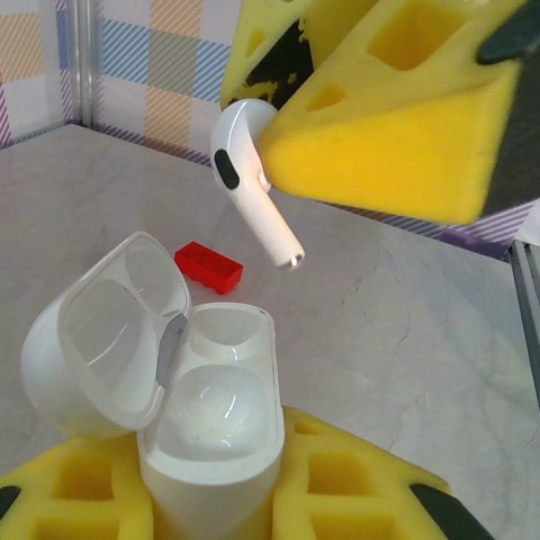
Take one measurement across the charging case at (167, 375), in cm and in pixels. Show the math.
Physical size ≈ 3.9 cm
Edges: (73, 284), (275, 480)
Size in pixels = √((275 − 73)² + (480 − 284)²) = 281 px
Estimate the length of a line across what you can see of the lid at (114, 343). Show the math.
Physical size ≈ 2.1 cm
Edges: (65, 290), (162, 395)
Size in pixels = √((162 − 65)² + (395 − 290)²) = 143 px
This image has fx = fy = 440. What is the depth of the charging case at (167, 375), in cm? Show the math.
Depth = focal length × physical size ÷ size in pixels = 440 × 3.9 ÷ 281 = 6.1 cm
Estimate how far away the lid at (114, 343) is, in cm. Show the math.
Depth = focal length × physical size ÷ size in pixels = 440 × 2.1 ÷ 143 = 6.5 cm
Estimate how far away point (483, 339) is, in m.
0.44
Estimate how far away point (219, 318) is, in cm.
9.6
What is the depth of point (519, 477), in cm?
31.6
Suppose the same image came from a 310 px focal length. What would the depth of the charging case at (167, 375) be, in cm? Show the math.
Depth = focal length × physical size ÷ size in pixels = 310 × 3.9 ÷ 281 = 4.3 cm
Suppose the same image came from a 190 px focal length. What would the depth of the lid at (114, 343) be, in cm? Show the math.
Depth = focal length × physical size ÷ size in pixels = 190 × 2.1 ÷ 143 = 2.8 cm
